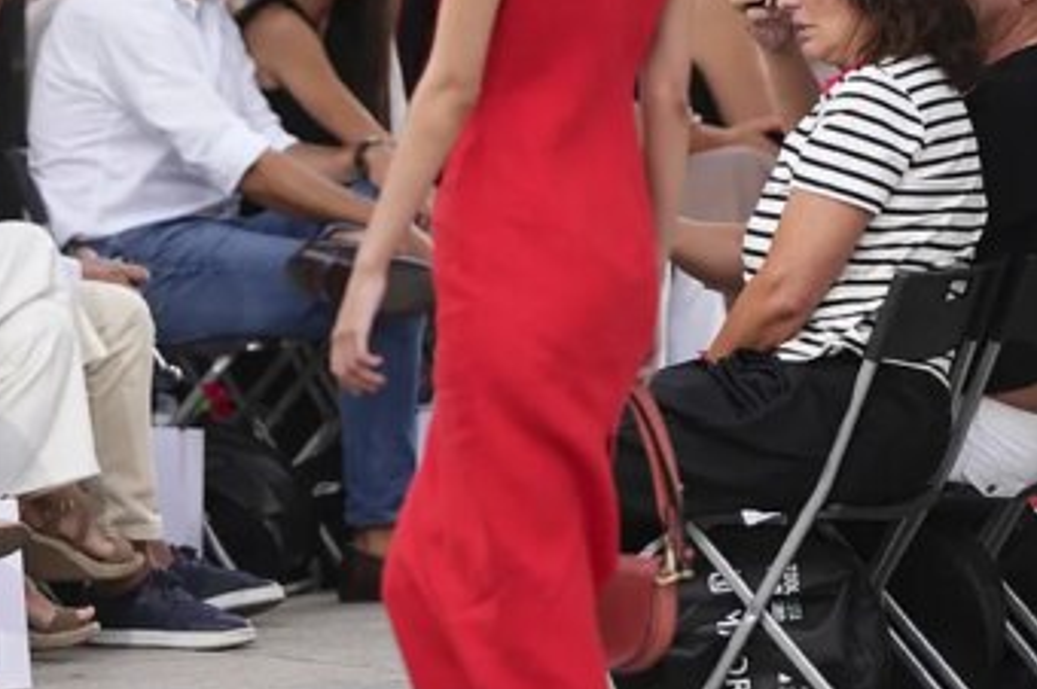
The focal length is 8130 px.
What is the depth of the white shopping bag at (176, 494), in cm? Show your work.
Endpoints: (178, 426), (180, 546)
Real size ≈ 25.9 cm
Apparent size = √((180 − 178)² + (546 − 426)²) = 120 px
Depth = focal length × real size / apparent size = 8130 × 25.9 / 120 = 1754.7 cm
